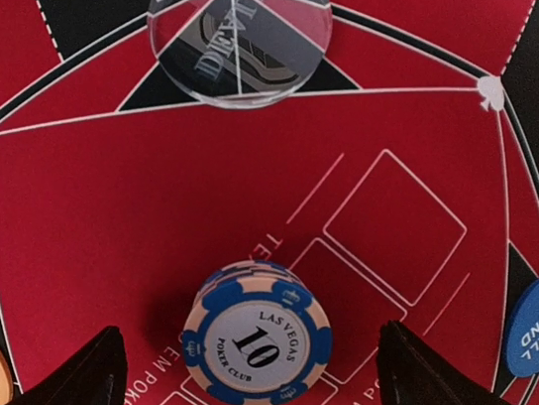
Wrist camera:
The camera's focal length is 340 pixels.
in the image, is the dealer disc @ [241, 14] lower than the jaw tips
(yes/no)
No

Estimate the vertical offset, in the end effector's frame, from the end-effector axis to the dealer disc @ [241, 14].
Up by 8.9 cm

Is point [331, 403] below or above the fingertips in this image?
Below

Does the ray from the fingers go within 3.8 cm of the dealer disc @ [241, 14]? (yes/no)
No

